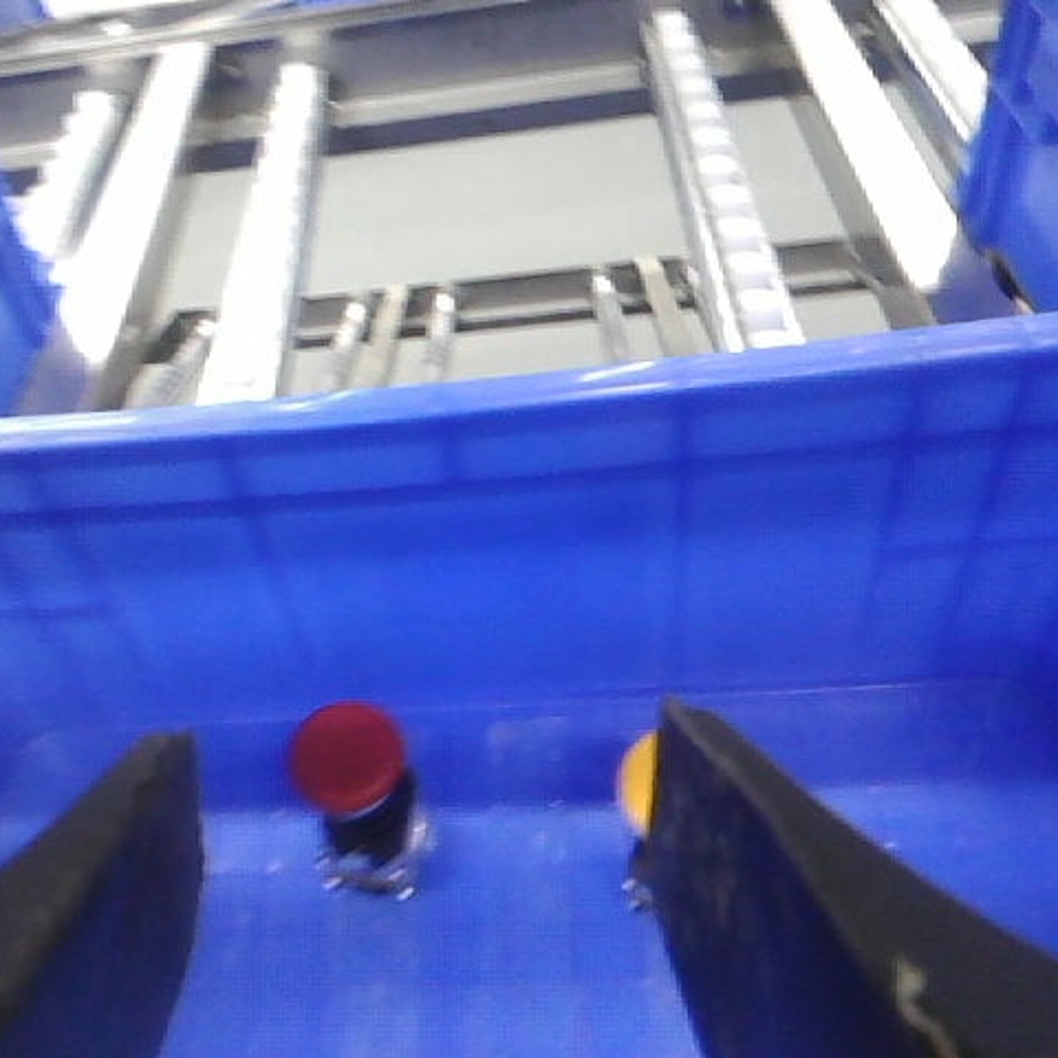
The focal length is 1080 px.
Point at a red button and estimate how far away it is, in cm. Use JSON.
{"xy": [347, 748], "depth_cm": 34.6}
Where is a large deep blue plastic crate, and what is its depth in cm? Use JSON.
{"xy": [840, 545], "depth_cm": 35.6}
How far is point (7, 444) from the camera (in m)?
0.34
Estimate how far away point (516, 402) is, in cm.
31.5
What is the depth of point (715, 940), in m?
0.10
